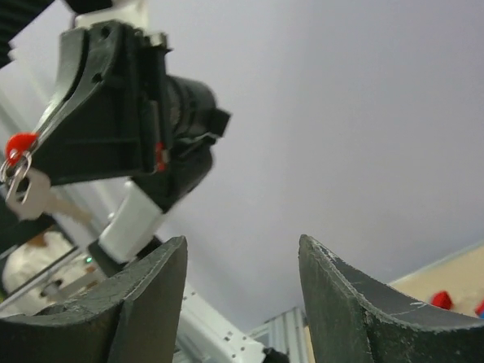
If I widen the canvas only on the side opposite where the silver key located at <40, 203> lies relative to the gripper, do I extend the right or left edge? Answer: right
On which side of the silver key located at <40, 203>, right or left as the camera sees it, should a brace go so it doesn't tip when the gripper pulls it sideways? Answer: right
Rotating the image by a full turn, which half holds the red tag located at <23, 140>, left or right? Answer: left
